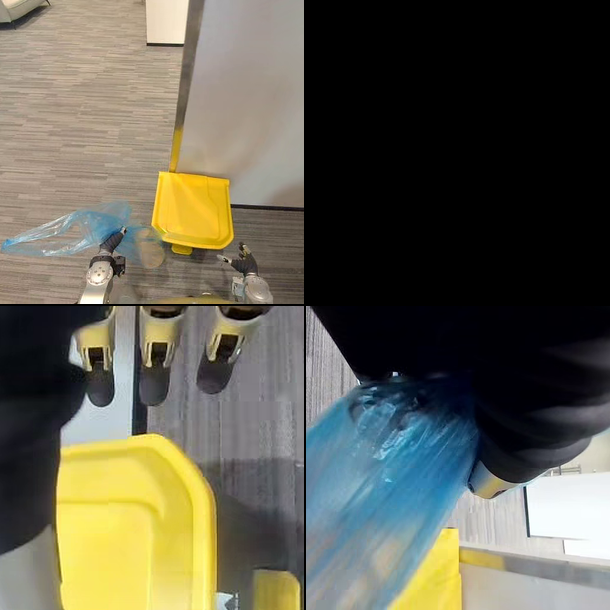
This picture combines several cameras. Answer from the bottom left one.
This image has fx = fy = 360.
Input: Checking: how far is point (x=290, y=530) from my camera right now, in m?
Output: 0.636
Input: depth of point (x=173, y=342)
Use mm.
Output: 150
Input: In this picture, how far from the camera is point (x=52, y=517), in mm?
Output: 63
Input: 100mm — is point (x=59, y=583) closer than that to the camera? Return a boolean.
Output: true
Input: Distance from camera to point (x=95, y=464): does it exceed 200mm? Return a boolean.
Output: true
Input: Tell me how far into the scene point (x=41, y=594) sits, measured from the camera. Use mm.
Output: 63
